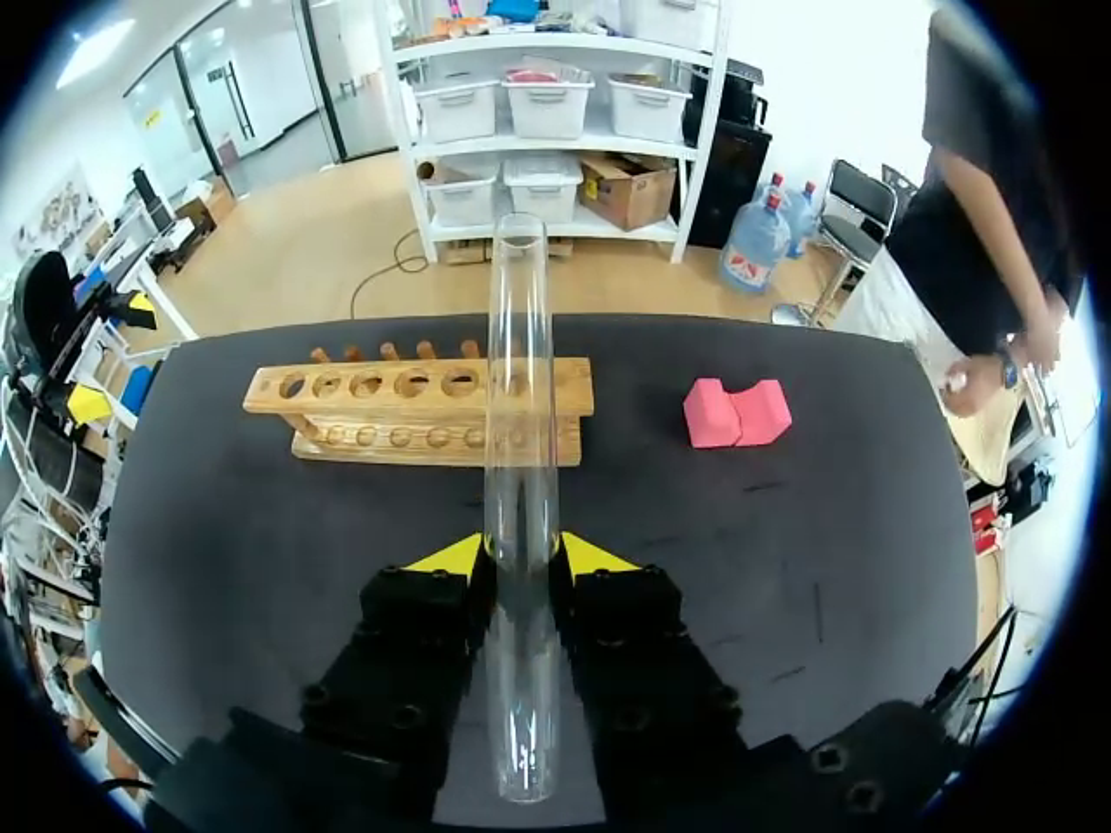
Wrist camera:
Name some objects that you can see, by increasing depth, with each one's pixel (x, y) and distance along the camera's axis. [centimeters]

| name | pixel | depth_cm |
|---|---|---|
| wooden test tube rack | [400, 412] | 20.3 |
| pink foam block | [712, 420] | 24.5 |
| pink foam block | [762, 413] | 25.1 |
| white plastic storage bin | [544, 104] | 91.3 |
| white plastic storage bin | [459, 106] | 93.0 |
| white plastic storage bin | [641, 110] | 94.7 |
| white shelf | [598, 134] | 106.8 |
| blue plastic water bottle | [759, 238] | 120.9 |
| cardboard box | [631, 193] | 122.9 |
| white plastic storage bin | [544, 186] | 124.8 |
| white plastic storage bin | [460, 191] | 127.6 |
| blue plastic water bottle | [799, 212] | 134.2 |
| white shelf | [585, 223] | 142.7 |

